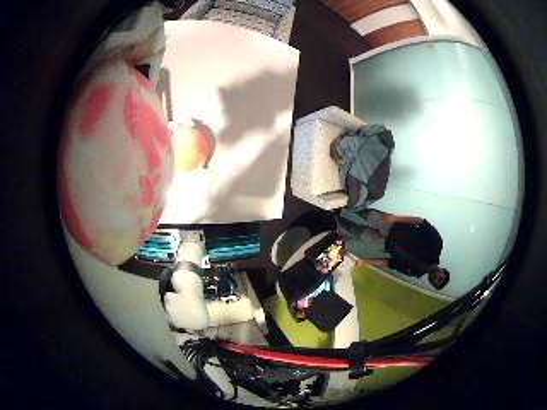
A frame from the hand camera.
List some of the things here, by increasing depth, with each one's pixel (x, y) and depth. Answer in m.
1. orange peach: [194, 146], 0.262 m
2. grey cloth: [363, 154], 1.128 m

